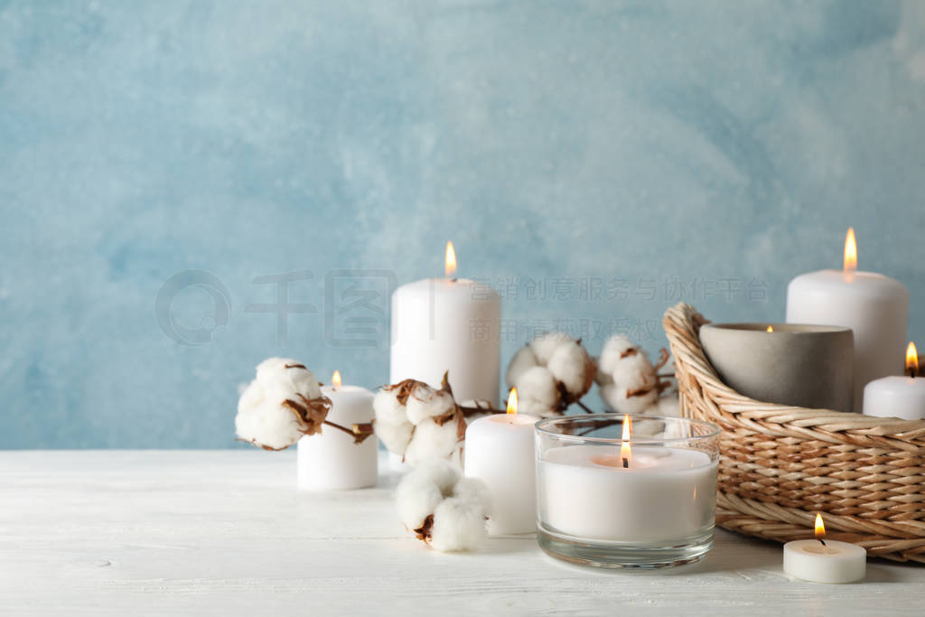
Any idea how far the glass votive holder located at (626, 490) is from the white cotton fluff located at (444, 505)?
105 millimetres
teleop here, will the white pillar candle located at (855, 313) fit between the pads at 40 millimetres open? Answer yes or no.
no
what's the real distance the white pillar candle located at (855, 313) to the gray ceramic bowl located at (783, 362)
89 millimetres
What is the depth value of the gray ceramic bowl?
755 millimetres
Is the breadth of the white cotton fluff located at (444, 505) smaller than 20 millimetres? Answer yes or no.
no
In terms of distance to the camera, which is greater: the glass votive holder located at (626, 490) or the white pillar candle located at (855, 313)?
the white pillar candle
